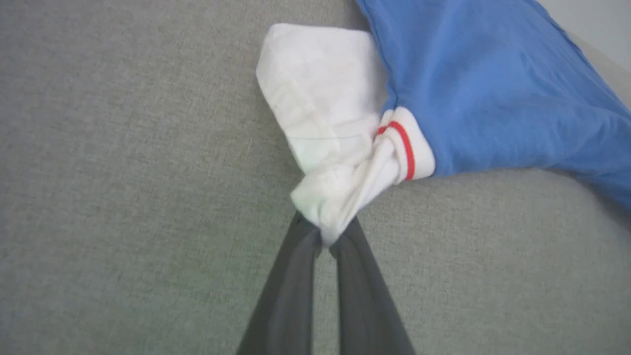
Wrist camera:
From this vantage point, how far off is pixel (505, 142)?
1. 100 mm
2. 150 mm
2
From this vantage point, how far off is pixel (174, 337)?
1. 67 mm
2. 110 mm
2
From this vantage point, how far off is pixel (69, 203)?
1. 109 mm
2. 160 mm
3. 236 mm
1
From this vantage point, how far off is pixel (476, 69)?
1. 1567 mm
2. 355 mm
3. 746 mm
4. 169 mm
4
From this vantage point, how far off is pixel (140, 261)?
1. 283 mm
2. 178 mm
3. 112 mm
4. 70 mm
3
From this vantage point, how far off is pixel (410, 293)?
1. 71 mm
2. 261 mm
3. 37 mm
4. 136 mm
4
